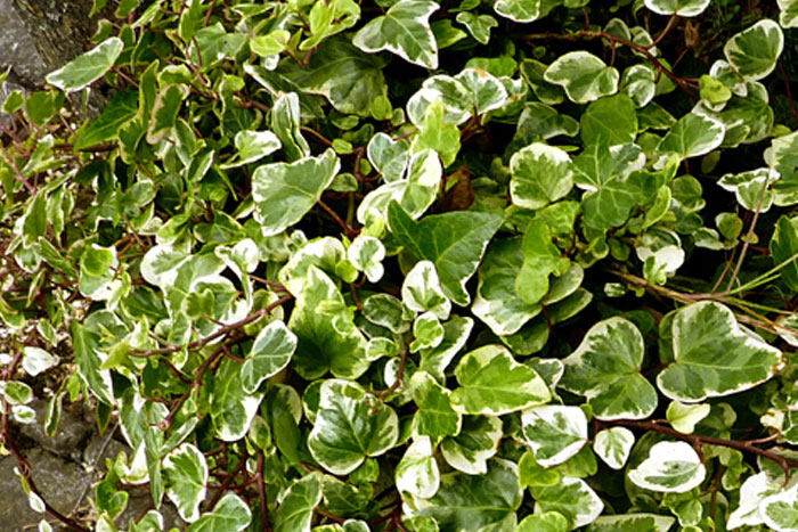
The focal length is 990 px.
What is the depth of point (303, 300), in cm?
45.4
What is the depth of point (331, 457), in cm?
45.0
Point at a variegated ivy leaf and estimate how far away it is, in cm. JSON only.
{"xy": [715, 355], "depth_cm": 44.2}
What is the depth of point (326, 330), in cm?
45.3
